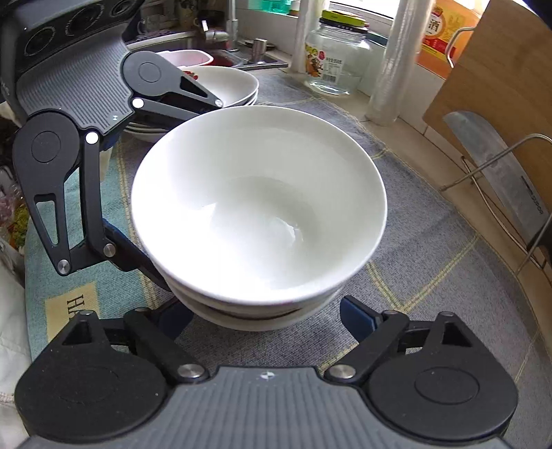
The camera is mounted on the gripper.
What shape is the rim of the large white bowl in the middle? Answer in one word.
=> Round
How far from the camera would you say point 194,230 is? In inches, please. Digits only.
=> 5.0
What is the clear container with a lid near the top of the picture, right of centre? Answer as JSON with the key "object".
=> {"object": "jar"}
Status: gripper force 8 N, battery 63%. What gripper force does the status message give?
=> 8 N
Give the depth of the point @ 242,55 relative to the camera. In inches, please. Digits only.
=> 20.5
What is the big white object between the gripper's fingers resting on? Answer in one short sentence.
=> It is resting on a grey cloth or mat.
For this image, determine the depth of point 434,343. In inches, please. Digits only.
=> 2.4
